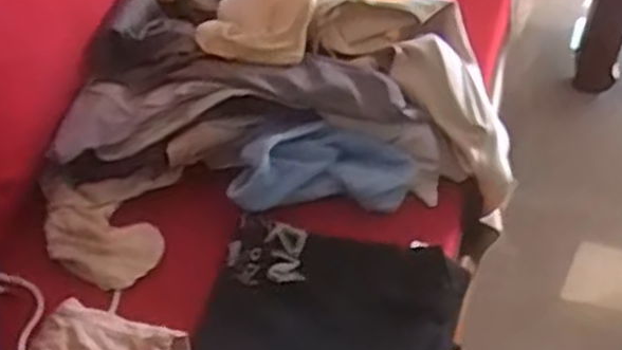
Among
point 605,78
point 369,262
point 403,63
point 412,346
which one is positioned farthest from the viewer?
point 605,78

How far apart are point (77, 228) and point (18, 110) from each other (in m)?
0.153

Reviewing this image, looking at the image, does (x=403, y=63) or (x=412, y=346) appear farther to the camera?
(x=403, y=63)

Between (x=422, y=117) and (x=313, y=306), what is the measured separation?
238mm

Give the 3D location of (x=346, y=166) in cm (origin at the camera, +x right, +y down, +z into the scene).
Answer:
(3.7, -0.8, 84.5)

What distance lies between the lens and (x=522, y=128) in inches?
80.46

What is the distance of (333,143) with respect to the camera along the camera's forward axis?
2.756ft

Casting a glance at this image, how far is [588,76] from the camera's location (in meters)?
1.754

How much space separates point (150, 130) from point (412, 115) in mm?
263

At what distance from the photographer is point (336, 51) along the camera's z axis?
879mm

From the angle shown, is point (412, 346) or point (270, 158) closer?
point (412, 346)

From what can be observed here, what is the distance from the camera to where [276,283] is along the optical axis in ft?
2.501

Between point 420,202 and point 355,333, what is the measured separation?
186 mm

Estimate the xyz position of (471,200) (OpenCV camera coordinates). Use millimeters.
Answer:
(174, 28, 889)

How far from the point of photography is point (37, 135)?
72.7 centimetres

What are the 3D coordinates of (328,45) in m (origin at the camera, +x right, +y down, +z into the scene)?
(0.019, -0.137, 0.878)

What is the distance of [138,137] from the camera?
2.675ft

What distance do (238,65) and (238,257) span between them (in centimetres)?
19.0

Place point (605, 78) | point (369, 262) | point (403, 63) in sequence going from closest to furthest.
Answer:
point (369, 262) → point (403, 63) → point (605, 78)

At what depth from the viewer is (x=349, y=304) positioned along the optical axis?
0.747 metres

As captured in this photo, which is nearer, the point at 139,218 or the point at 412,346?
the point at 412,346

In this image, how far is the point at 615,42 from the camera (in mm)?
1699

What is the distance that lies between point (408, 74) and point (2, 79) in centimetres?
40.2
